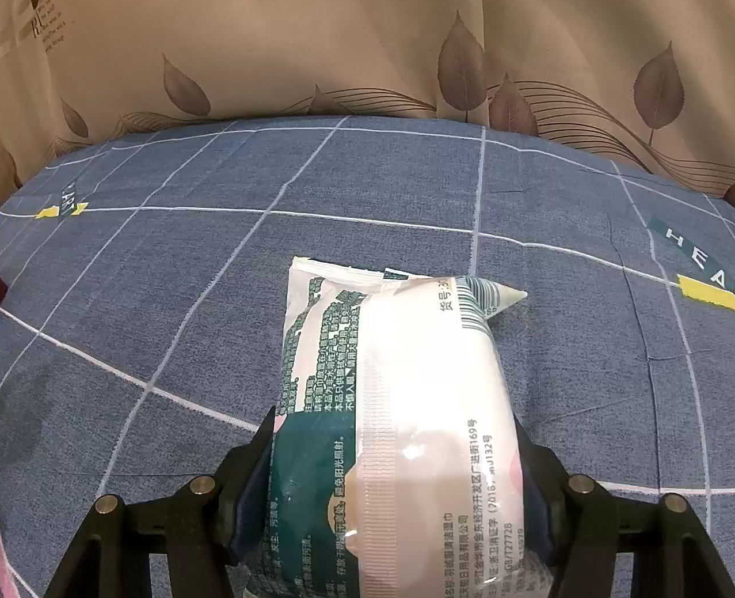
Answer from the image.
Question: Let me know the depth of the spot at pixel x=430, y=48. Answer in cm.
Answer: 23.6

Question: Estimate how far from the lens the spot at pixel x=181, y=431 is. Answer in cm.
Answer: 11.7

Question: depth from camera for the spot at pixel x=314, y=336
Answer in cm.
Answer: 10.4

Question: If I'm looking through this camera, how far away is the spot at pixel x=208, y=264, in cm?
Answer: 18.0

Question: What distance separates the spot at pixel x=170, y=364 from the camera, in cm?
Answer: 13.8

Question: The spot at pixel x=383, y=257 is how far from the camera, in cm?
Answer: 17.3

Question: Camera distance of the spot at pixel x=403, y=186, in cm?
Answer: 21.5

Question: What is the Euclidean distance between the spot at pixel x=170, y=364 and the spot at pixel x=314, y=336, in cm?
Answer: 8.2

